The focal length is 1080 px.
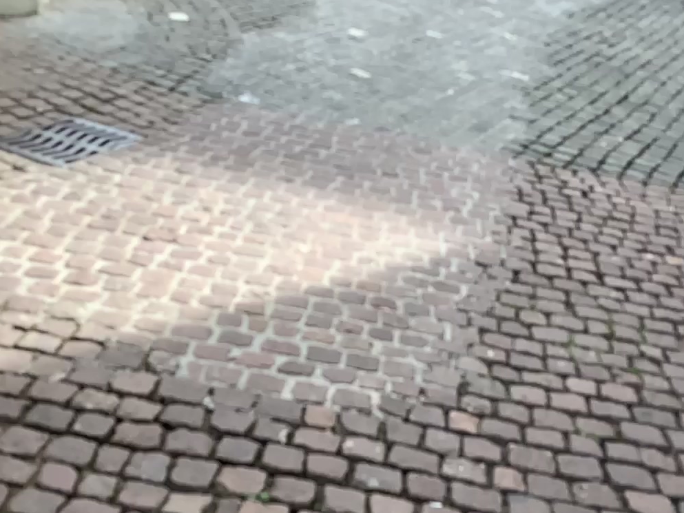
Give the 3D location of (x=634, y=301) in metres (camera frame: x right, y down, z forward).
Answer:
(0.98, 0.15, 3.66)

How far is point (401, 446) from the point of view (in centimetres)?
261

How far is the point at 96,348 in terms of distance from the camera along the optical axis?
2.82 meters

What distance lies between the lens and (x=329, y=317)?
3210 mm

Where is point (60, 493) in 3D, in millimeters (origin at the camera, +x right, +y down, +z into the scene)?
(-581, 489, 2235)

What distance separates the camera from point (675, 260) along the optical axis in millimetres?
4089

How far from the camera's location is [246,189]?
13.6 ft

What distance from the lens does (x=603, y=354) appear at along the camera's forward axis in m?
3.25

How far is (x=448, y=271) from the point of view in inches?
145

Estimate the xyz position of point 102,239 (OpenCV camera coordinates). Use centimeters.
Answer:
(-77, -5, 347)

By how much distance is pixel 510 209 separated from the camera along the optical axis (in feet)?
14.4

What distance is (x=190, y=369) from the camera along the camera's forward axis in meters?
2.79
